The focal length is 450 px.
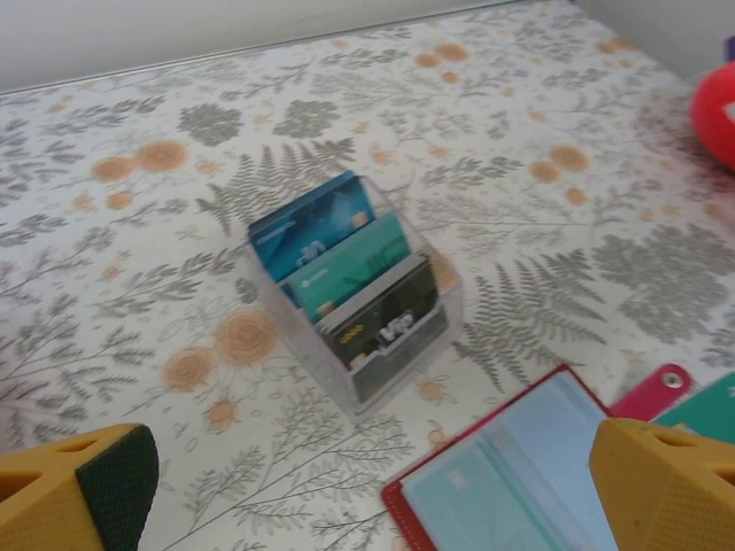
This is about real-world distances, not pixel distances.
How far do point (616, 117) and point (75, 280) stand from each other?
0.554 meters

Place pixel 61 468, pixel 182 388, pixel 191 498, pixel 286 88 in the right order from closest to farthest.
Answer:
pixel 61 468, pixel 191 498, pixel 182 388, pixel 286 88

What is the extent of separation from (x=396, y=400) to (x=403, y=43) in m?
0.442

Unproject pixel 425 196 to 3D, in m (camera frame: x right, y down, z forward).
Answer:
(0.055, -0.070, 0.400)

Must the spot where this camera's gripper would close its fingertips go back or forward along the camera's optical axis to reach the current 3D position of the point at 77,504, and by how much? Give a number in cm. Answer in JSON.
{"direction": "back", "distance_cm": 2.3}

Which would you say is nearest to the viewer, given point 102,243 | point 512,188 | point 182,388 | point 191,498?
point 191,498

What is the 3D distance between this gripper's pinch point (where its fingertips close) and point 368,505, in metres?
0.189

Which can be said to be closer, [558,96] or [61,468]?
[61,468]

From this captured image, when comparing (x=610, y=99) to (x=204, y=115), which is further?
(x=610, y=99)

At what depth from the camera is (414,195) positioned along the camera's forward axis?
0.399m

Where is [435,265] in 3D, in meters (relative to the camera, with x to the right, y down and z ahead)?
(0.047, -0.007, 0.294)

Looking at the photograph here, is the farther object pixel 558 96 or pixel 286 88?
pixel 558 96

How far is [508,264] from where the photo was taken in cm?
36.7

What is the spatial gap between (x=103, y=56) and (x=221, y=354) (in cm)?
39.1

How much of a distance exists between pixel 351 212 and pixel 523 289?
152 mm

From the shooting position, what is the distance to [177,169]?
0.385m

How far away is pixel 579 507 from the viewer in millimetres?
262

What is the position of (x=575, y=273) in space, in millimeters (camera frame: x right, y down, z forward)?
(175, -2, 369)

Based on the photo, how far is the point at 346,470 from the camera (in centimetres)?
26.5

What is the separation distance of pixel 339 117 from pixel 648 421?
36.4 cm

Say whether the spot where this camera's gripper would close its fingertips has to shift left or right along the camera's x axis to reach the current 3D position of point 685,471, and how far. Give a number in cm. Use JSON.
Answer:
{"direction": "right", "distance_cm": 4.7}

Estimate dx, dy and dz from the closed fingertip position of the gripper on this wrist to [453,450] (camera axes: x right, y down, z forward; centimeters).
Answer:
(5.3, 7.1, 18.0)

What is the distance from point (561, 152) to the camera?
1.502 feet

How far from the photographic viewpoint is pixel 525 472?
268 mm

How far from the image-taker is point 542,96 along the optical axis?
51.2cm

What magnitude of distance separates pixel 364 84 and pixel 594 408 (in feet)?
1.247

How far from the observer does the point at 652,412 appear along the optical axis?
0.297 metres
